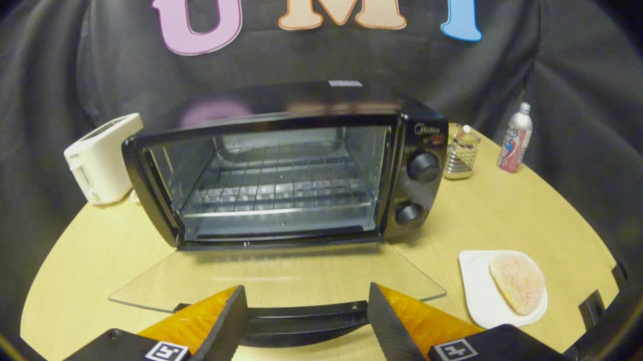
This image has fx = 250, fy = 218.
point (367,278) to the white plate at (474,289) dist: 14.0 cm
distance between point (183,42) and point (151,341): 78.0 cm
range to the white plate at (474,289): 24.0 cm
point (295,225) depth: 30.1 cm
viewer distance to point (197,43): 54.1 cm
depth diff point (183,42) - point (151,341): 47.6 cm
